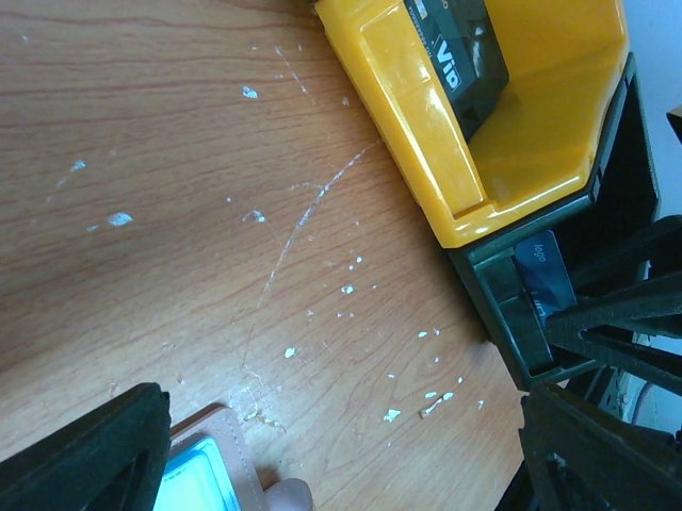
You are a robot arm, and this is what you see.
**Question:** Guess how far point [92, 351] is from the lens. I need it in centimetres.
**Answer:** Estimated at 11.9 cm.

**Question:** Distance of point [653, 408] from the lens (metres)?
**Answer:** 0.615 m or so.

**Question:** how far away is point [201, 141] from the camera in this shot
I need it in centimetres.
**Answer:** It's 14.4 cm away.

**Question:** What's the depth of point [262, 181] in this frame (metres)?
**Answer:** About 0.160 m from the camera.

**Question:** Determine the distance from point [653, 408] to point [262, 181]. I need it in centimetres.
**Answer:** About 72.2 cm apart.

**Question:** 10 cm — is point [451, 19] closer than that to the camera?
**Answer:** no

